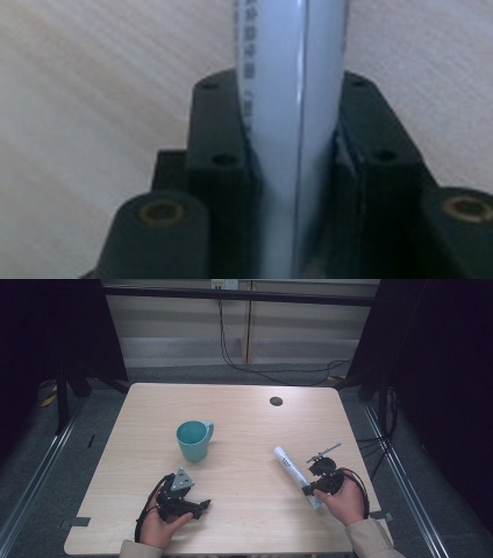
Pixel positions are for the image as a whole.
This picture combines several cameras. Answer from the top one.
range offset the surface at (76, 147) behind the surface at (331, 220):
54 millimeters
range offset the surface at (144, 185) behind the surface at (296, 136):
60 millimeters
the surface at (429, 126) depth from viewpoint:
133 millimeters
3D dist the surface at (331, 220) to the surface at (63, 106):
80 millimeters
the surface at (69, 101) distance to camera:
140 millimeters
